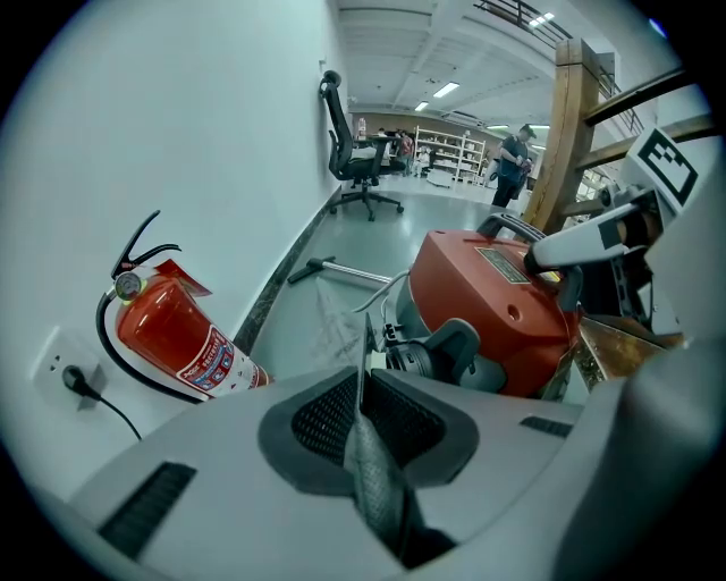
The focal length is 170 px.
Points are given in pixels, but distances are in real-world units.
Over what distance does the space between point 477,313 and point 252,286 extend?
64.1 cm

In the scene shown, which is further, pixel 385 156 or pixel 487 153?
pixel 487 153

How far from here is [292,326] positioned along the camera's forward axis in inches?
23.12

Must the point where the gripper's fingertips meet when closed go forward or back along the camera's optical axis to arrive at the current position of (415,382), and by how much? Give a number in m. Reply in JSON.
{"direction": "back", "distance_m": 0.031}

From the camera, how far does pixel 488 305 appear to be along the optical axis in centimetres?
10.2

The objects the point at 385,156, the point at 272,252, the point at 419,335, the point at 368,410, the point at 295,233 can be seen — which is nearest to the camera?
the point at 368,410

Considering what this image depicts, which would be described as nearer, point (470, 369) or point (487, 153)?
point (470, 369)

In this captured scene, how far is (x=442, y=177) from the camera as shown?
445.1 cm

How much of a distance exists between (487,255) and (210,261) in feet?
1.83

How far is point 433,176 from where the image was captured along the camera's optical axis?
4515 mm

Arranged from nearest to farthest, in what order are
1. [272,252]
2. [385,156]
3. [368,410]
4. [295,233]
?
[368,410], [272,252], [295,233], [385,156]

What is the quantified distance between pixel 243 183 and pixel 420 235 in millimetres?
1115

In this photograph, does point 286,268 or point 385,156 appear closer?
point 286,268

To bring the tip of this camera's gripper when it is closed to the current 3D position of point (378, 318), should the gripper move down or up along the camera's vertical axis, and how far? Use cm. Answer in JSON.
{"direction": "down", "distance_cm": 6.0}

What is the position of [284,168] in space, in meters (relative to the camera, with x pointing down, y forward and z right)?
(-0.556, 0.664, -0.366)

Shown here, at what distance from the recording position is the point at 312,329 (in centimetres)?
58.1

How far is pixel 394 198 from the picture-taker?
1942mm

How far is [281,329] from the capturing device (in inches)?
22.63

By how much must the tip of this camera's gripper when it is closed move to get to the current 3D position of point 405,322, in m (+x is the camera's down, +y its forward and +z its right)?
(-0.009, 0.096, 0.046)

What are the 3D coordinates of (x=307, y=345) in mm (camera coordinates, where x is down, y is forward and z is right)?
(194, 534, -180)

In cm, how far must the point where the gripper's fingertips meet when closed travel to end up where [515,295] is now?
12.5

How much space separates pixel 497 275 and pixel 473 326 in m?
0.06

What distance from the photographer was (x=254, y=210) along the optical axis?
1.692 feet

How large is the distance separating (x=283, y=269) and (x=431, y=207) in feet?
5.76

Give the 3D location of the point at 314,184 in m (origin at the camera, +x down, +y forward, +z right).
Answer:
(-0.748, 1.109, -0.346)

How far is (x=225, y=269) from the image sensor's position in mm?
410

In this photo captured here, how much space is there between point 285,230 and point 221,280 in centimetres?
44.7
